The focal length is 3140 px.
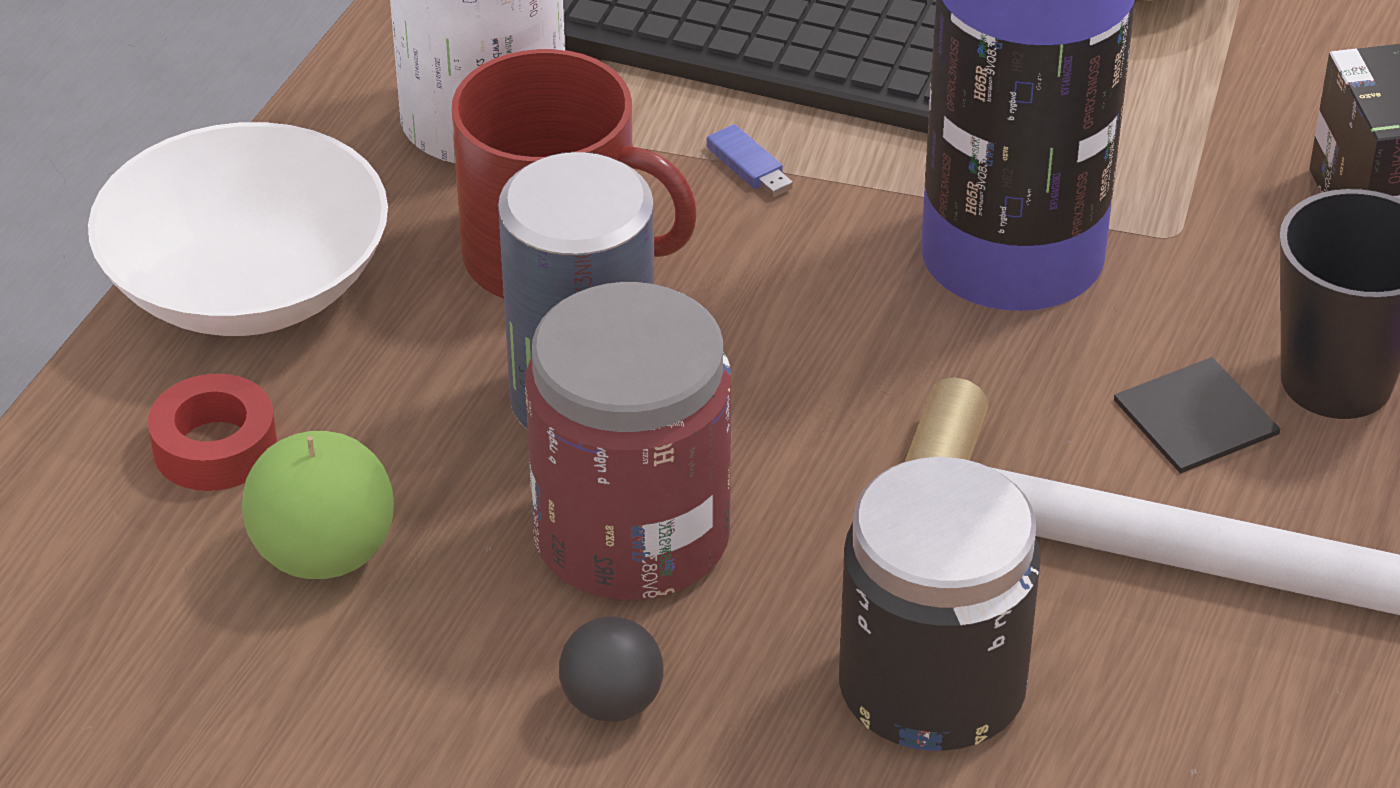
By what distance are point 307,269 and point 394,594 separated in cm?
21.2

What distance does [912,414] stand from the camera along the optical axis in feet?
4.654

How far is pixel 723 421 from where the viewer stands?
1.293 metres

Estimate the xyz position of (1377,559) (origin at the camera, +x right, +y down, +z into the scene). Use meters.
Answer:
(0.284, 0.069, 1.318)

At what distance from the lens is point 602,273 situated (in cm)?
133.0

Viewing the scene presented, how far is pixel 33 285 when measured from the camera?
2.651 m

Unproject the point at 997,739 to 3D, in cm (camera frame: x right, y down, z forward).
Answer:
(12.1, 14.1, 128.1)

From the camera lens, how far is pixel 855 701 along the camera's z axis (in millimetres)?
1276

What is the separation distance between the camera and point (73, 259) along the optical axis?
267.5 cm

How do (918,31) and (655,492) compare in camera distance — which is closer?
(655,492)

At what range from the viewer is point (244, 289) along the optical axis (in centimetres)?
147.5

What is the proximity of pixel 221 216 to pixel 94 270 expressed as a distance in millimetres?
1193

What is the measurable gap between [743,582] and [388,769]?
17.7 cm

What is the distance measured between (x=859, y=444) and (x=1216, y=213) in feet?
0.784

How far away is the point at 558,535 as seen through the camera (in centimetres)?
131.9

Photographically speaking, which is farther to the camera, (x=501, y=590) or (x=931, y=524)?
(x=501, y=590)

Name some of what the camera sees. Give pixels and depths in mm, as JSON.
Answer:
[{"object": "ball", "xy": [611, 669], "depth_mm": 1258}]

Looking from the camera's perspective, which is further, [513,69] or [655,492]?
[513,69]
